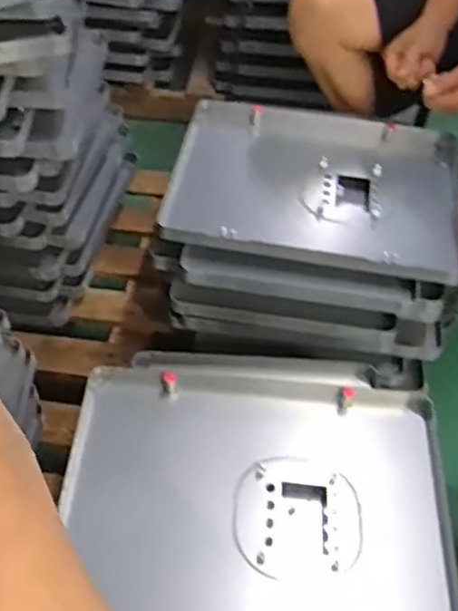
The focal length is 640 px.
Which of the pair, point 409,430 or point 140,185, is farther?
point 140,185

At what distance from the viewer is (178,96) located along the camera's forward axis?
5.680ft

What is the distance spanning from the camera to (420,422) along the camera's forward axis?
86.4cm

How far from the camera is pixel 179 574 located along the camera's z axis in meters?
0.752

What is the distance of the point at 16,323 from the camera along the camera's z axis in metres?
1.179

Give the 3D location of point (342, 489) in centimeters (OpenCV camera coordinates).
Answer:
(14.0, 22.7, 80.1)

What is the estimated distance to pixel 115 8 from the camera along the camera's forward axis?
153.4 centimetres

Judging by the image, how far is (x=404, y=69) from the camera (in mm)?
1068

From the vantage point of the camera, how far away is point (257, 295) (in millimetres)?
962

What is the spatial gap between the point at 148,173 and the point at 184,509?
35.36 inches

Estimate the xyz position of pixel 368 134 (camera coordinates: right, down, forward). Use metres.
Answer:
(0.253, -0.310, 1.186)

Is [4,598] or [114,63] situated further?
[114,63]

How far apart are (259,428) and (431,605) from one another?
0.920ft

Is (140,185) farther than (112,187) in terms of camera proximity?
Yes

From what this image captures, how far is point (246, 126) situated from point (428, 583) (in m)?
0.794

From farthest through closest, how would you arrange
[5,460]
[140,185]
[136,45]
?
[136,45], [140,185], [5,460]

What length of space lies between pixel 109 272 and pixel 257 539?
683 millimetres

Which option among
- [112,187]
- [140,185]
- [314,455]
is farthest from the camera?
[140,185]

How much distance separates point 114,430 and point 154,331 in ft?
1.254

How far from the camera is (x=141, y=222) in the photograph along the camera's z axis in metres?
1.393

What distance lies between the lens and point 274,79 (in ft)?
5.461

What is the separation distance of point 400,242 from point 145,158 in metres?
0.759

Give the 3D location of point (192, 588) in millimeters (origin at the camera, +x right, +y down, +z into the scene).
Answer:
(-42, 327, 739)
